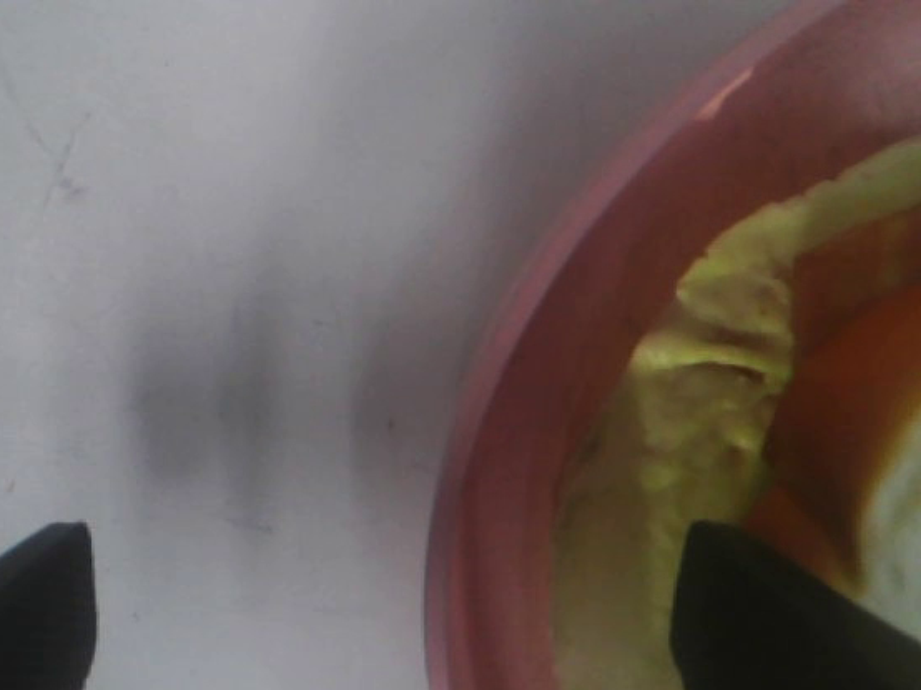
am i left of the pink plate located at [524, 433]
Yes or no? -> yes
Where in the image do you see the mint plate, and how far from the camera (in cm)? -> mint plate not visible
